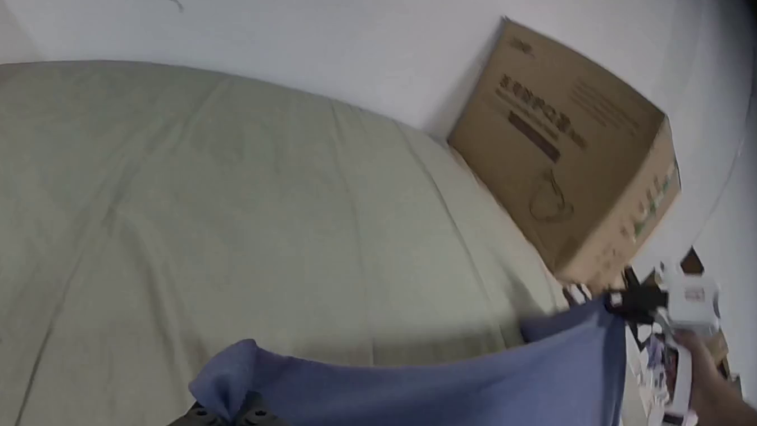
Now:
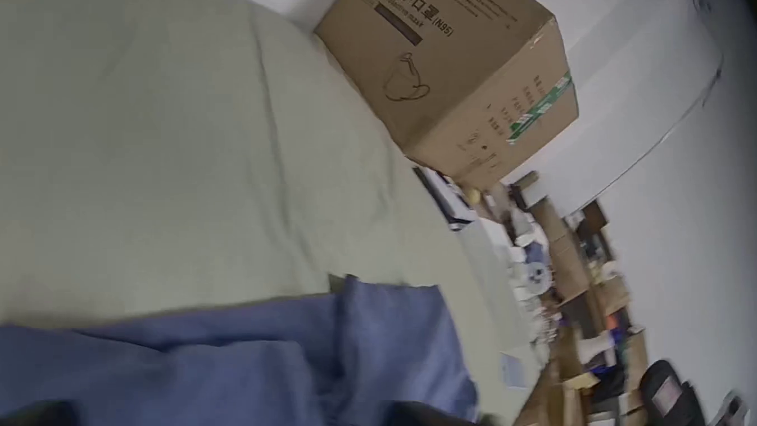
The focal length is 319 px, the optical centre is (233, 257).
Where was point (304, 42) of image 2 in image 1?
[452, 163]
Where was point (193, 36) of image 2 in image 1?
[388, 189]
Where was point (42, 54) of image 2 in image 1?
[282, 234]
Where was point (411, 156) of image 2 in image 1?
[558, 276]
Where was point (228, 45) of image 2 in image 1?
[416, 194]
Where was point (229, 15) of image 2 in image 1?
[392, 147]
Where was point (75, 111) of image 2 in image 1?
[352, 323]
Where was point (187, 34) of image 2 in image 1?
[383, 187]
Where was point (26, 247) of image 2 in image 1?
out of view
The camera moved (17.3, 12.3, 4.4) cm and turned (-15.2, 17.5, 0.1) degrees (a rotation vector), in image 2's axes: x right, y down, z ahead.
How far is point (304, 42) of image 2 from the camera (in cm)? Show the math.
Same point in image 1: (452, 163)
Lens distortion: too large to triangulate
Depth ≈ 72.1 cm
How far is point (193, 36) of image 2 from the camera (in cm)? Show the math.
Same point in image 1: (388, 189)
Lens distortion: too large to triangulate
Depth ≈ 44.7 cm
